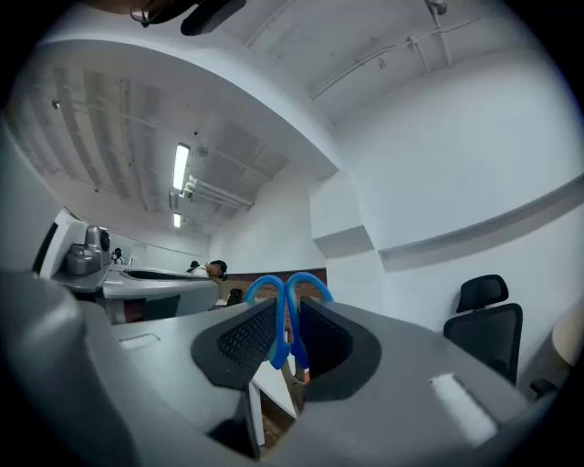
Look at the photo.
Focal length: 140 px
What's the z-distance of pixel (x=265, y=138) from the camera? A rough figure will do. 0.79m
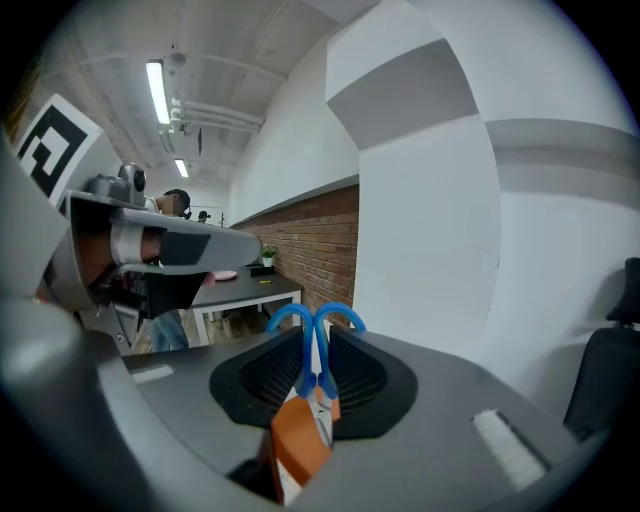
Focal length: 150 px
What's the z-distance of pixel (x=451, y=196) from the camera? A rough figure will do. 0.28m
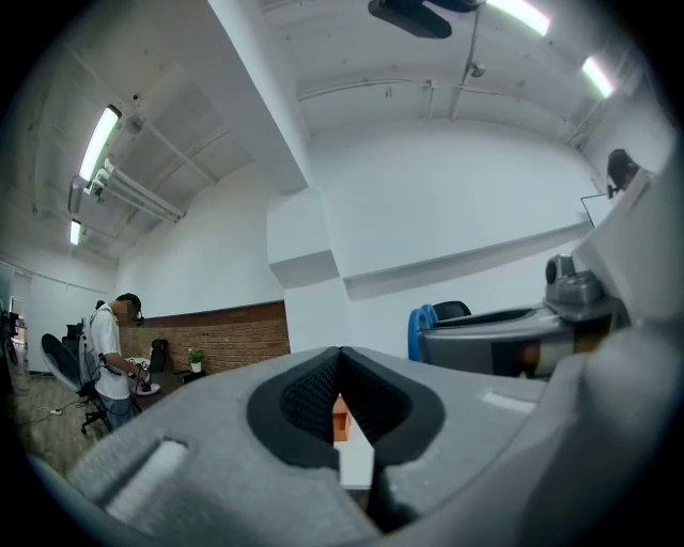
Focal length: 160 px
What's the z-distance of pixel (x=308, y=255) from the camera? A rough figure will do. 0.91m
